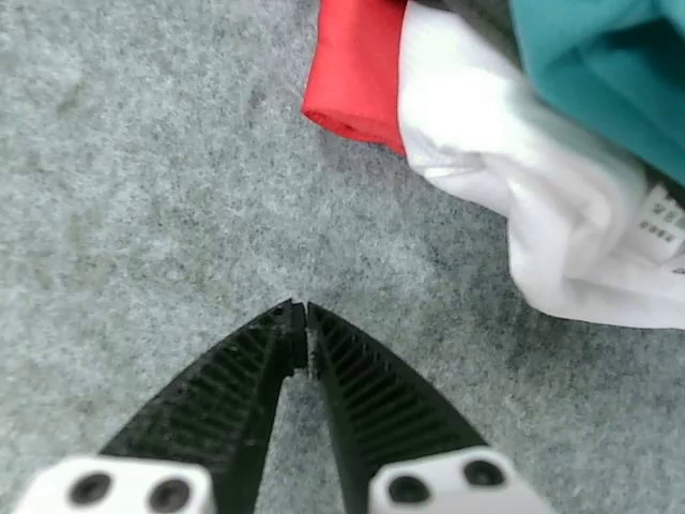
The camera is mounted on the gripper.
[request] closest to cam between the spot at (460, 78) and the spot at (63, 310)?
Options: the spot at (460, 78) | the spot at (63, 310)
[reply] the spot at (460, 78)
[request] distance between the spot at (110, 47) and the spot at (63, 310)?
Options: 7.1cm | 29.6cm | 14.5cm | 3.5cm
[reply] 7.1cm
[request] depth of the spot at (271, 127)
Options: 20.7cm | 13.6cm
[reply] 13.6cm
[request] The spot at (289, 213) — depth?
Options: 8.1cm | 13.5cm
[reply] 13.5cm
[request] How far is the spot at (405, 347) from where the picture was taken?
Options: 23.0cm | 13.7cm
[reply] 13.7cm
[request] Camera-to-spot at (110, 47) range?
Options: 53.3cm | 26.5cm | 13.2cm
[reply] 13.2cm
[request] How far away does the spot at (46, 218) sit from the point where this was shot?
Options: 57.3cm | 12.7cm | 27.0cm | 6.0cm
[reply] 12.7cm
